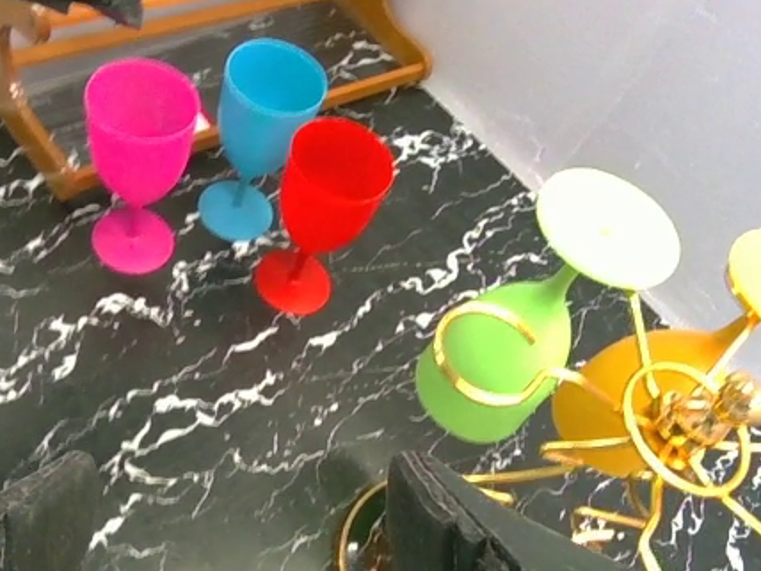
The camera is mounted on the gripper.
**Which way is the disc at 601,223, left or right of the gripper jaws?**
right

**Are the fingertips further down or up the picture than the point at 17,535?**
up

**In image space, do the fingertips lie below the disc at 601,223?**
yes

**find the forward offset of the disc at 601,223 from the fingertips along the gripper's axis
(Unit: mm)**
197 mm

